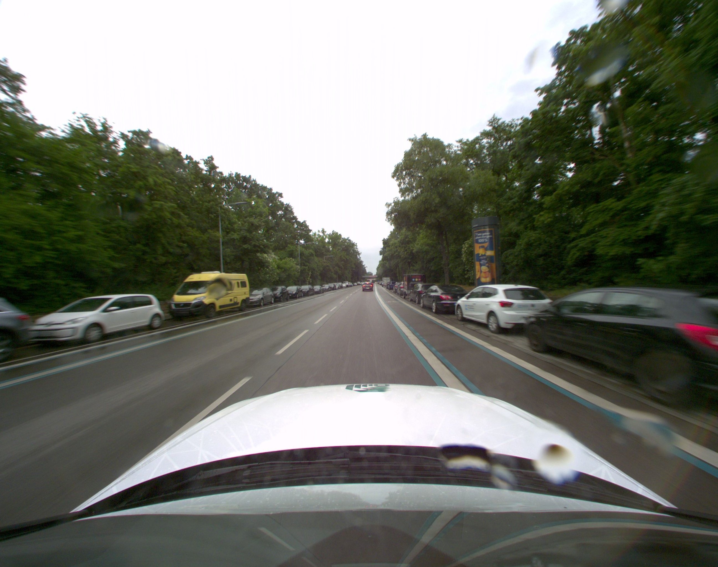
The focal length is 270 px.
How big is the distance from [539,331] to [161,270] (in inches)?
929

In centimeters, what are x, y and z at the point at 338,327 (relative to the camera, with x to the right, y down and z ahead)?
(-85, 153, 912)

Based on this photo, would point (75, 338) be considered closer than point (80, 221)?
Yes

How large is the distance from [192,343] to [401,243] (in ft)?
135

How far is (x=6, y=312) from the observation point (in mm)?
6581

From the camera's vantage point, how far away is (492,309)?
26.3 ft

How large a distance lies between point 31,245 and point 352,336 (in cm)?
1247

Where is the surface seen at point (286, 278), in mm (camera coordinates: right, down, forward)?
(-10516, -426, 36657)

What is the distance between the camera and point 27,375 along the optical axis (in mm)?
5064

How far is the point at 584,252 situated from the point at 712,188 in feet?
28.9

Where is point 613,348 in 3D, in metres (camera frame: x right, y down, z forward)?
(3.63, 0.95, 3.91)

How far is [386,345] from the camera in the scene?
6.51m

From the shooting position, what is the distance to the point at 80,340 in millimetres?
8458

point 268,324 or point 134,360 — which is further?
point 268,324

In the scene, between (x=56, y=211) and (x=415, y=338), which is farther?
(x=56, y=211)

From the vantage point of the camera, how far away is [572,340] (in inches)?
188

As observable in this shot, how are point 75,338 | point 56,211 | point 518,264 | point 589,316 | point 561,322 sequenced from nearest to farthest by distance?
point 589,316 < point 561,322 < point 75,338 < point 56,211 < point 518,264

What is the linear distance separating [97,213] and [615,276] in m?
25.9

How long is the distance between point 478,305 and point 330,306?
10.8 metres

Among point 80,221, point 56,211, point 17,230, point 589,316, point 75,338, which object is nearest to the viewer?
point 589,316

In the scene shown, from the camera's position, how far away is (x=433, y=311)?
13.7m

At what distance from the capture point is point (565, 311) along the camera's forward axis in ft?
16.7

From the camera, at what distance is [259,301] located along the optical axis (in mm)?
20726
